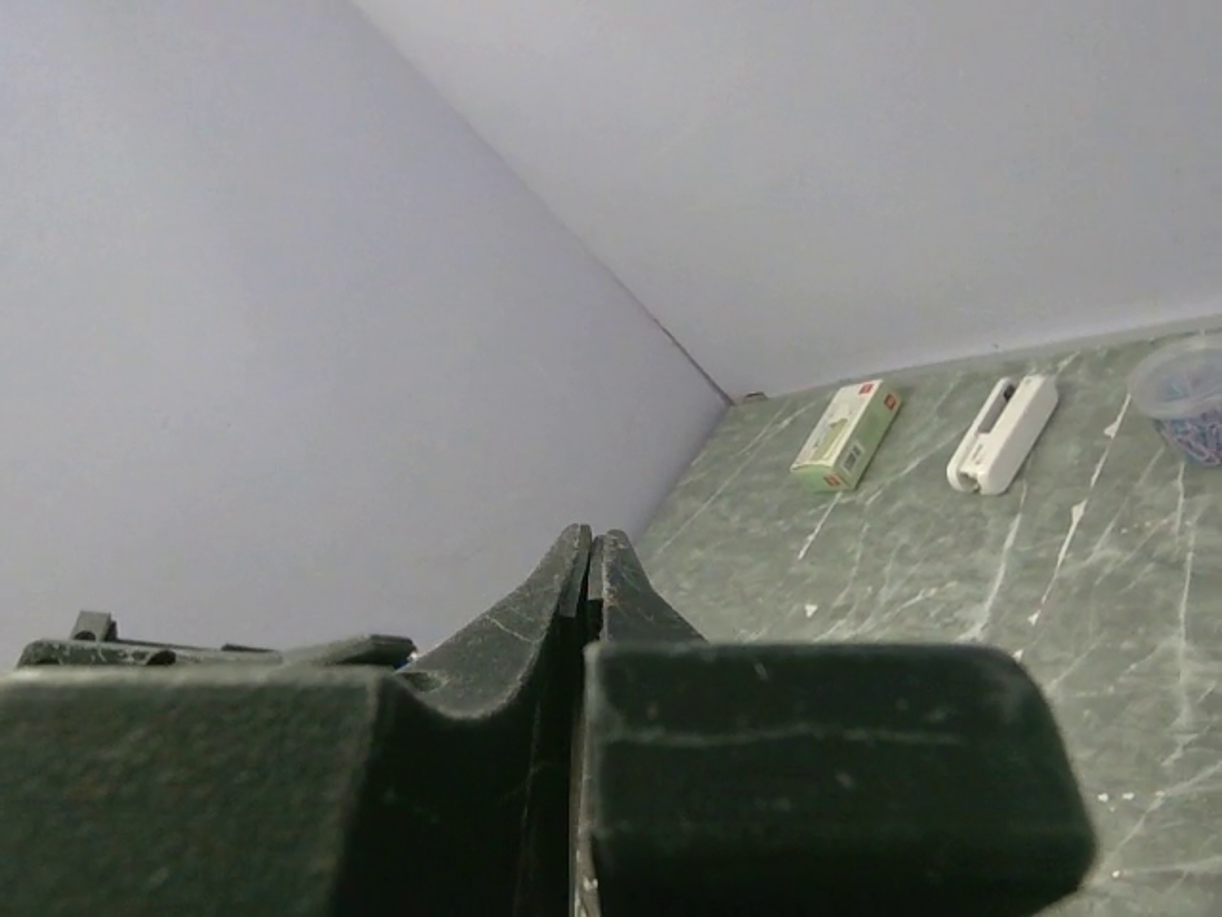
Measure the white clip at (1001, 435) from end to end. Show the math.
Real span ≈ 10.3 cm
Opposite edges: (968, 492), (1038, 375)
Span in the image = √((1038 − 968)² + (492 − 375)²) = 136 px
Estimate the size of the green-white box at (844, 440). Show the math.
Real span ≈ 11.8 cm
Opposite edges: (816, 490), (879, 381)
Span in the image = √((879 − 816)² + (490 − 381)²) = 126 px
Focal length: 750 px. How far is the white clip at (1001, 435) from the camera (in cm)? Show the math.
Depth = focal length × real span ÷ span in the image = 750 × 10.3 ÷ 136 = 56.8 cm
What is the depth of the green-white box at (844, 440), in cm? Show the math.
Depth = focal length × real span ÷ span in the image = 750 × 11.8 ÷ 126 = 70.2 cm
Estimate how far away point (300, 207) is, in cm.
75.7
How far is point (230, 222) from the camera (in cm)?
72.3
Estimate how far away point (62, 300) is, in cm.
65.3
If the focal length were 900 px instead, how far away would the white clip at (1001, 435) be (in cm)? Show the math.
Depth = focal length × real span ÷ span in the image = 900 × 10.3 ÷ 136 = 68.2 cm
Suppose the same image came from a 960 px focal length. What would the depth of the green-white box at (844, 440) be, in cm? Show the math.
Depth = focal length × real span ÷ span in the image = 960 × 11.8 ÷ 126 = 89.9 cm
